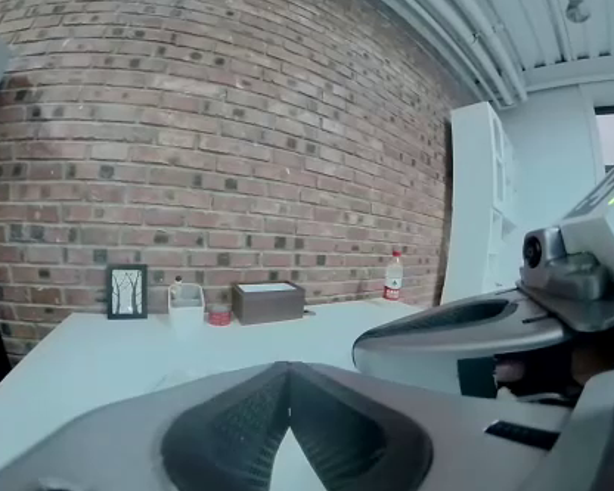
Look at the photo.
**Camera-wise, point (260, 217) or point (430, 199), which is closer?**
Point (260, 217).

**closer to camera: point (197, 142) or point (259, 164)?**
Point (197, 142).

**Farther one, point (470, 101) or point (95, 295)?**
Point (470, 101).

